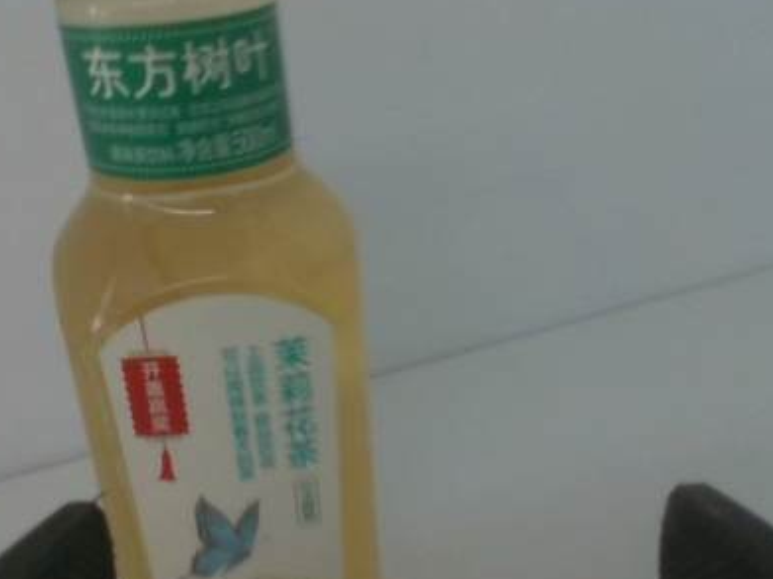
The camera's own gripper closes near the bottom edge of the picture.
Advance the TCP 30 mm along its approach direction: would it remain short of the bottle at (210, 315)? Answer yes or no.
Yes.
Is the bottle at (210, 315) on the gripper's right or left side?
Left.
